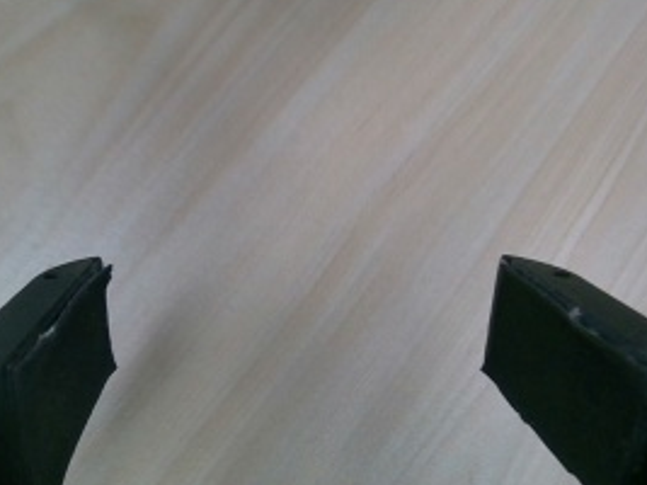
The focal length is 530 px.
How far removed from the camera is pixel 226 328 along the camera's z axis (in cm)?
16.1

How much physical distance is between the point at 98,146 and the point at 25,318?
0.327ft

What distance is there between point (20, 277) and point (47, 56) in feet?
0.230

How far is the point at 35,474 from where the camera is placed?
6.4 cm

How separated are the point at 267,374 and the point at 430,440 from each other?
0.057 meters

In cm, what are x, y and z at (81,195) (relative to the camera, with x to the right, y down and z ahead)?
(-7.4, -1.5, 15.3)

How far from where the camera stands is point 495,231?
0.192m

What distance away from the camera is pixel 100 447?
145 millimetres

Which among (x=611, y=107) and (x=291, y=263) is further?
(x=611, y=107)

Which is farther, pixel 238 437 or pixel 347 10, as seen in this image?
pixel 347 10

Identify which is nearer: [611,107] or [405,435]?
[405,435]

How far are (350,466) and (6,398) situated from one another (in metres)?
0.127

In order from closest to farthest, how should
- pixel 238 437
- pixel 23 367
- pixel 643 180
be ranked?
pixel 23 367
pixel 238 437
pixel 643 180

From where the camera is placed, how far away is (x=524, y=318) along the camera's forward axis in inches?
3.66

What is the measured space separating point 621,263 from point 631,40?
0.087 metres

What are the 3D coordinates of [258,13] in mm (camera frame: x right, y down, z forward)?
(-23, -78, 179)

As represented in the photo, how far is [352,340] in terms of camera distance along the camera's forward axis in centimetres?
17.2

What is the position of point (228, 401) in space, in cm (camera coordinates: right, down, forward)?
(-2.9, 4.9, 15.8)

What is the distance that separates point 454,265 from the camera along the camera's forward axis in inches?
7.32

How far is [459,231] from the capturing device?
0.188m

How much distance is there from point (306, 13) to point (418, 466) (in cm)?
15.5

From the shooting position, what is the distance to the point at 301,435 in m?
0.163

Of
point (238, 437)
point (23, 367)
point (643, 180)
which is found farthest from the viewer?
point (643, 180)
